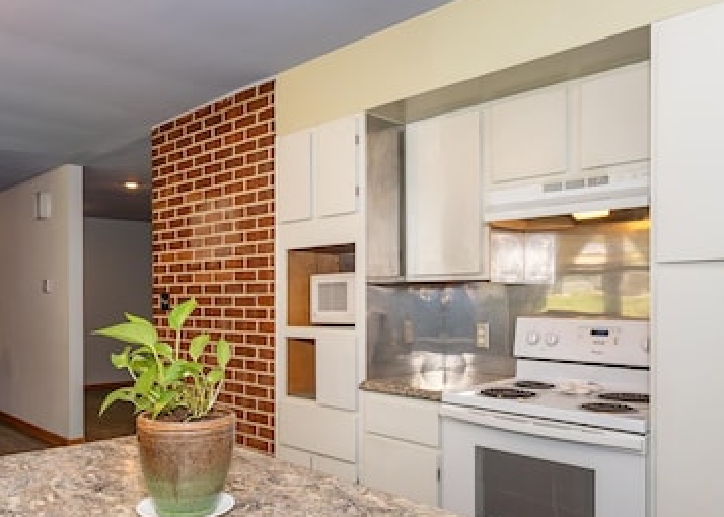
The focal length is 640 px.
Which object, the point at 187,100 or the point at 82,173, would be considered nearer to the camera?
the point at 187,100

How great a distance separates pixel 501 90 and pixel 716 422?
1.39m

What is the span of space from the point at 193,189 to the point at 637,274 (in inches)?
91.7

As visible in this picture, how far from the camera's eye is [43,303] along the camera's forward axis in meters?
5.09

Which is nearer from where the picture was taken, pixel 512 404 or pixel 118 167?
pixel 512 404

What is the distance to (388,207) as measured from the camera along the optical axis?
298cm

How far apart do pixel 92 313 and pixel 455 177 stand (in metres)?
6.57

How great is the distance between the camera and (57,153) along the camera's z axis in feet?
15.1

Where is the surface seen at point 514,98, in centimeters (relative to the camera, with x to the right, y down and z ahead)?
(58, -63, 269)

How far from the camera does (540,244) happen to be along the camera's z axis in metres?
2.90

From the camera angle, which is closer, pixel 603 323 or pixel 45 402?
pixel 603 323

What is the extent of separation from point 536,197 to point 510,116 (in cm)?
35

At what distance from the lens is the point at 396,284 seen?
10.0ft

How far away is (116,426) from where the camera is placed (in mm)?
5801

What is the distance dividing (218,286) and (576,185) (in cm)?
192

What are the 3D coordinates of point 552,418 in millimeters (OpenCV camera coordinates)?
(607, 529, 2191)

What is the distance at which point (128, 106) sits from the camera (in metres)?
3.54

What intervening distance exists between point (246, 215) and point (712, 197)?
209 centimetres

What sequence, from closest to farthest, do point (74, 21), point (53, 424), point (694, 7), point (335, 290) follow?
point (694, 7), point (74, 21), point (335, 290), point (53, 424)

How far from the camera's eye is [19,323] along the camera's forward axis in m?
5.49

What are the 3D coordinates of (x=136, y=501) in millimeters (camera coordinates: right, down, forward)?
(-421, 456, 1120)

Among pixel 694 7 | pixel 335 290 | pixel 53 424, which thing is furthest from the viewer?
pixel 53 424

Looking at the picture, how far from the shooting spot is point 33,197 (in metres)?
5.34
